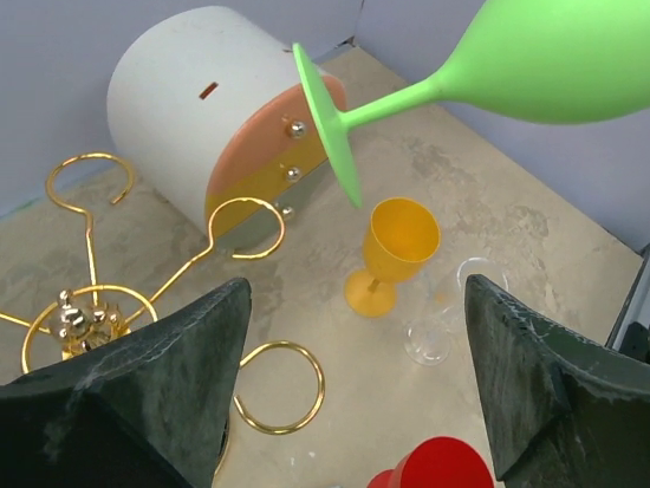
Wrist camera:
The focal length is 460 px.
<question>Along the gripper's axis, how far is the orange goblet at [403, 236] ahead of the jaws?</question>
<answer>Roughly 0.281 meters ahead of the tips.</answer>
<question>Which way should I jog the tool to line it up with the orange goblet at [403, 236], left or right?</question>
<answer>Right, judging by the image.</answer>
